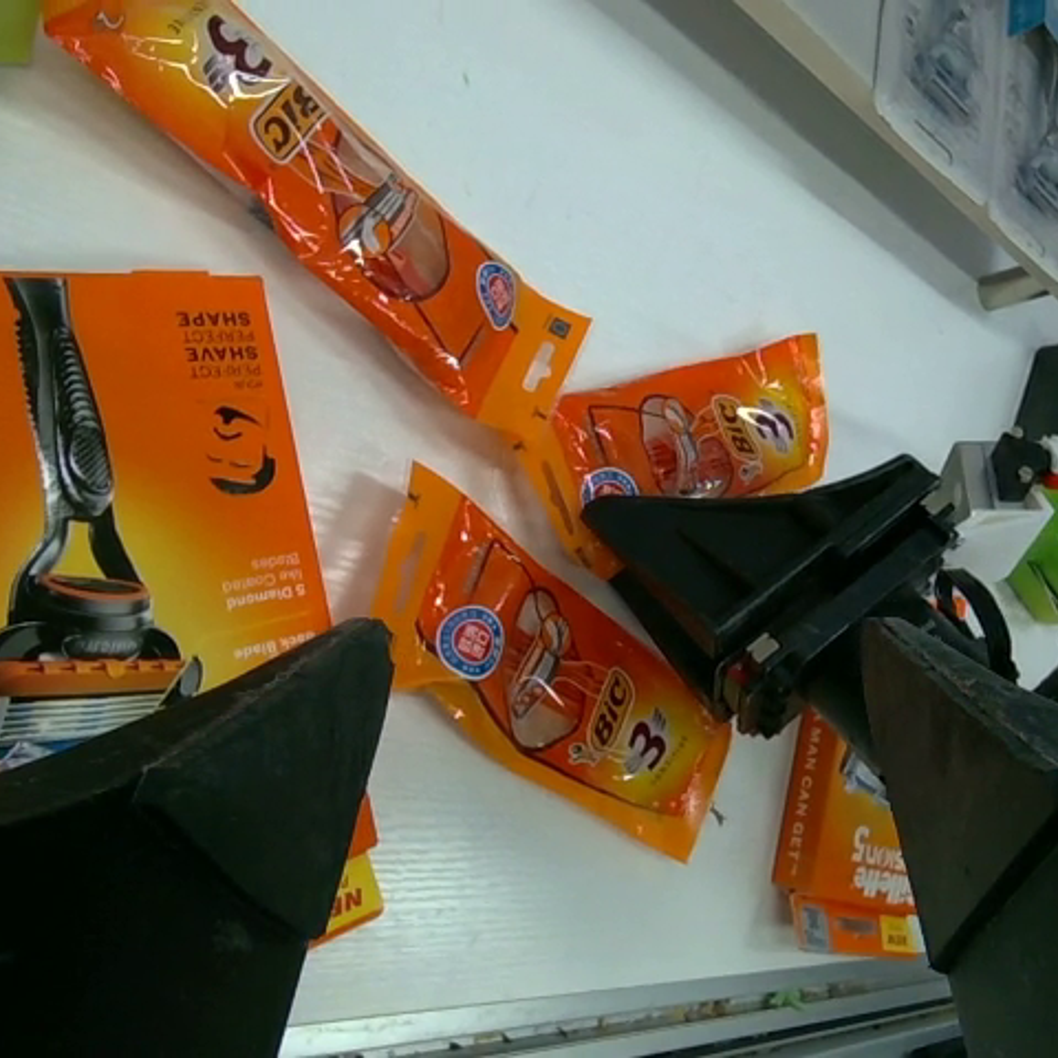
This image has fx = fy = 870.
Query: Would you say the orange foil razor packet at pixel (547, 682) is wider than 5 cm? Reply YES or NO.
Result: YES.
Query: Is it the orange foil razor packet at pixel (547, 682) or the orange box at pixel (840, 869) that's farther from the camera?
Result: The orange box.
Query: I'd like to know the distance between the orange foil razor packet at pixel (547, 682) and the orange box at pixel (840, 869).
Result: 18.9 cm.
